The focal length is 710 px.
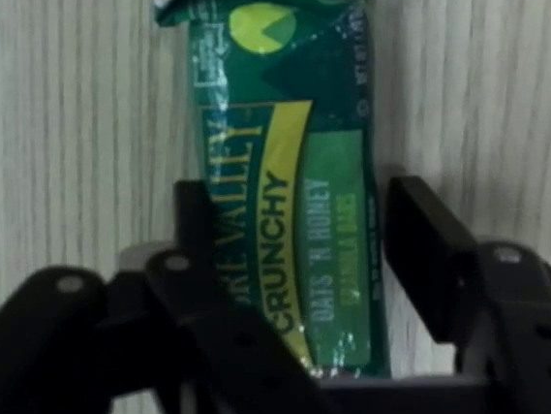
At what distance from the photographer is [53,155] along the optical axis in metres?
0.174

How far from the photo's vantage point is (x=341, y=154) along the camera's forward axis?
15.4 centimetres

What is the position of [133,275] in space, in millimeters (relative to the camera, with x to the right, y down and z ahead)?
(-26, 13, 129)

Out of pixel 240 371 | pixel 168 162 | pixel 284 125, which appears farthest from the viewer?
pixel 168 162

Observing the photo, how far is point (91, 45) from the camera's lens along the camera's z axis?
0.557ft

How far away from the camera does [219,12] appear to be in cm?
15.0

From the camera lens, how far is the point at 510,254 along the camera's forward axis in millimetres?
134

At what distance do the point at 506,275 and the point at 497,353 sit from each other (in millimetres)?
27

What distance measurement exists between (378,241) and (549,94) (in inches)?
2.25

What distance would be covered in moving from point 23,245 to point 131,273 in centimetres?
6.1

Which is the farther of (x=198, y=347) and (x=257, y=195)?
(x=257, y=195)

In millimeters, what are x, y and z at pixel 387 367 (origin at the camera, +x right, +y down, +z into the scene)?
(24, 35, 166)

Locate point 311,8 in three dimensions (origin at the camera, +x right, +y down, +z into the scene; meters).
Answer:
(0.007, -0.042, 0.150)

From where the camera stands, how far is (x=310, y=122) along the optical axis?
0.500 ft

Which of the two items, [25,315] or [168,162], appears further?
[168,162]

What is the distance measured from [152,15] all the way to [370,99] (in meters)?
0.057

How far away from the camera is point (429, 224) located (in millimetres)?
148

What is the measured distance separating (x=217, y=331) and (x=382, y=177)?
9.0 cm

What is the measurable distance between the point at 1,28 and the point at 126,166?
0.047 meters

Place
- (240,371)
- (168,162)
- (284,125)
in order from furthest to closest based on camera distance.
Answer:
(168,162), (284,125), (240,371)

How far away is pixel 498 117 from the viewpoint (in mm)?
179

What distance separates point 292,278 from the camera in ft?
0.514

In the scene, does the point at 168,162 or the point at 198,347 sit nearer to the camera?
the point at 198,347
